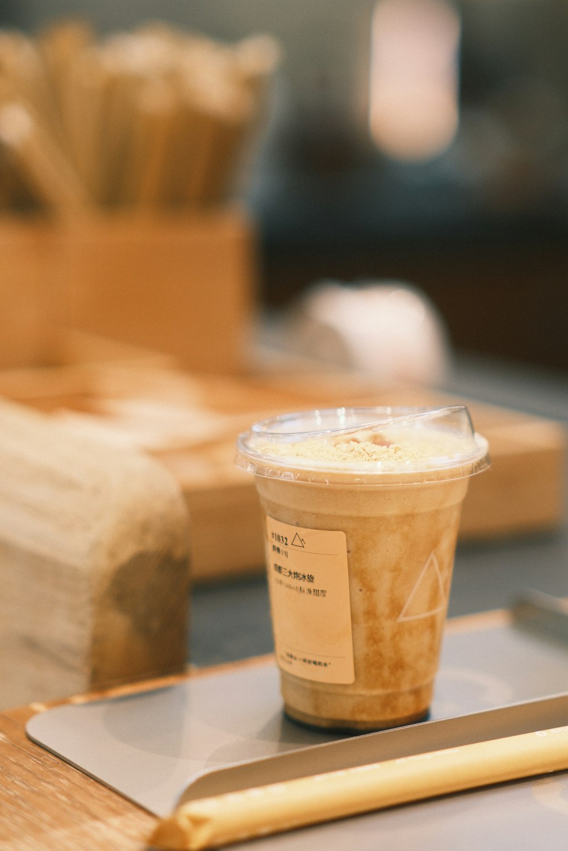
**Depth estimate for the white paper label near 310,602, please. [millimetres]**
Roughly 609 mm

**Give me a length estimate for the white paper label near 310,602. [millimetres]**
Roughly 61 mm

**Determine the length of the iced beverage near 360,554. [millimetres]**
Roughly 123 mm

